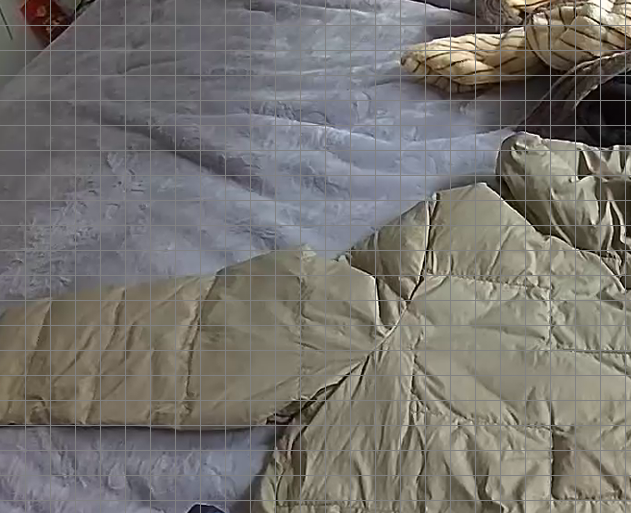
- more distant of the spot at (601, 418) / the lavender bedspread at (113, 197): the lavender bedspread at (113, 197)
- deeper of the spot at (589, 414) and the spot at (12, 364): the spot at (12, 364)
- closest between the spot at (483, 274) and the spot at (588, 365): the spot at (588, 365)
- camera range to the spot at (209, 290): 0.485 meters
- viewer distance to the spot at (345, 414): 0.363 meters
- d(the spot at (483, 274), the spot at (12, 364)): 0.438 meters
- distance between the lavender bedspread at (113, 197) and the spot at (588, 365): 0.546 meters
